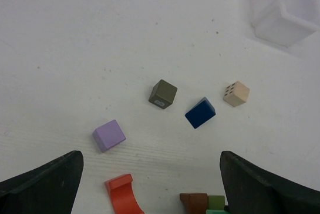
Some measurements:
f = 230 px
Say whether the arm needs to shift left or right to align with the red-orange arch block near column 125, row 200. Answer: left
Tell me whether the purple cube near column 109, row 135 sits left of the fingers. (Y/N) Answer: Y
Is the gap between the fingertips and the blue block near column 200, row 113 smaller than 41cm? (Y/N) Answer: Y
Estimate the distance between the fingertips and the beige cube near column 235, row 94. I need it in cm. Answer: 28.7cm
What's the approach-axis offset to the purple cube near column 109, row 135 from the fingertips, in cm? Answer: 10.4cm
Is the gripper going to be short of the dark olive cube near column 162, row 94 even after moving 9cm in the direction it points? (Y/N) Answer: Y
